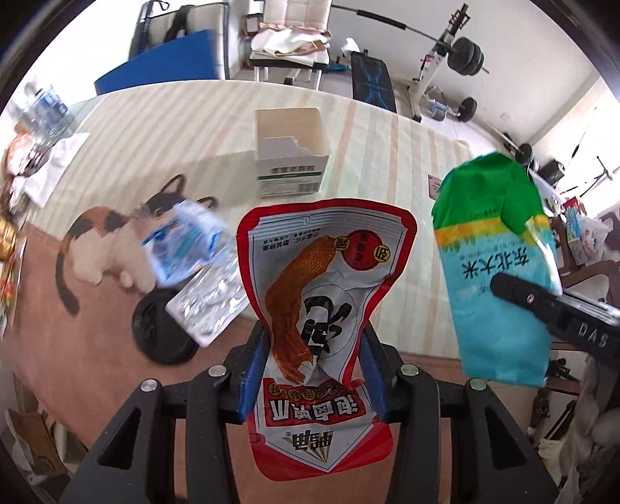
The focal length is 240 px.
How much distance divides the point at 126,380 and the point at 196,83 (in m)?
0.623

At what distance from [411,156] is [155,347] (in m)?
0.523

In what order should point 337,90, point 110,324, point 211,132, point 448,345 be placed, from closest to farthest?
point 110,324, point 448,345, point 211,132, point 337,90

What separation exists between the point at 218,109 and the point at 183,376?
469 millimetres

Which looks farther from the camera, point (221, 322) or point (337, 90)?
point (337, 90)

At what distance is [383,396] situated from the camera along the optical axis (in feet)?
0.228

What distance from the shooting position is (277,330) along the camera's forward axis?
0.334 feet

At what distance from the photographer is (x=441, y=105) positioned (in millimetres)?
1542

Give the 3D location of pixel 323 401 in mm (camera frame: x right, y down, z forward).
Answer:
(7, 67, 101)

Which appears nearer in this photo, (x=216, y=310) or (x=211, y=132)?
(x=216, y=310)

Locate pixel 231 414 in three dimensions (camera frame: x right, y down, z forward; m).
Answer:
(-0.025, 0.048, 0.061)

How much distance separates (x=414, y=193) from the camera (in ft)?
1.201

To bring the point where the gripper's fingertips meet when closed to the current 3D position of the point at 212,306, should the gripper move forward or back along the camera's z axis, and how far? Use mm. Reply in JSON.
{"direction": "forward", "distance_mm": 132}

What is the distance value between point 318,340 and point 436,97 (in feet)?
8.602

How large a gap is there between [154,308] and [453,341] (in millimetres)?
431

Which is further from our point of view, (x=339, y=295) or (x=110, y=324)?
(x=110, y=324)

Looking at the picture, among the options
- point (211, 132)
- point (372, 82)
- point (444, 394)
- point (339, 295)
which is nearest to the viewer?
point (444, 394)

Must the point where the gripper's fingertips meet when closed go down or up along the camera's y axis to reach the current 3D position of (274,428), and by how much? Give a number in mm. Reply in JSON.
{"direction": "down", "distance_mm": 47}

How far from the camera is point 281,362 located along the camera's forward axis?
0.106 m

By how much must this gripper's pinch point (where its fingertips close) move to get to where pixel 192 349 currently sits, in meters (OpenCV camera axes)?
(-0.144, 0.072, 0.123)

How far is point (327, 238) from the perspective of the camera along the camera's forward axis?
88mm

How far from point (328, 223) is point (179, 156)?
15.14 inches

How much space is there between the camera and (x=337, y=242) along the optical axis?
0.292 ft

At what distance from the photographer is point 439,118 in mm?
1628

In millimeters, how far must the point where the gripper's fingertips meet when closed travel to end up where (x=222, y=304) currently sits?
171

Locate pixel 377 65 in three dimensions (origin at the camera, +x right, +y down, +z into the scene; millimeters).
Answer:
(569, -1656, 1429)

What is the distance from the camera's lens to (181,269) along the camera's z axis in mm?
274
